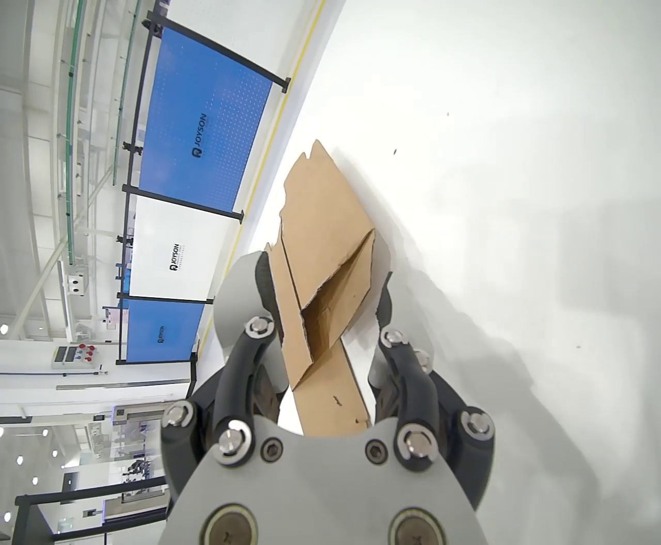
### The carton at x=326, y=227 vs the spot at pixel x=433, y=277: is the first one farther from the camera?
Yes.

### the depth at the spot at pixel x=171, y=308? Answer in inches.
125.0 inches.

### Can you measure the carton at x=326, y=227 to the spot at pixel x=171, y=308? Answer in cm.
361.0 centimeters.

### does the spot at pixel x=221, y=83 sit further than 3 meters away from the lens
No.

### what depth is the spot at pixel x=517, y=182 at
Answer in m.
0.097 meters.

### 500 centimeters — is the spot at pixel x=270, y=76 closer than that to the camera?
Yes.

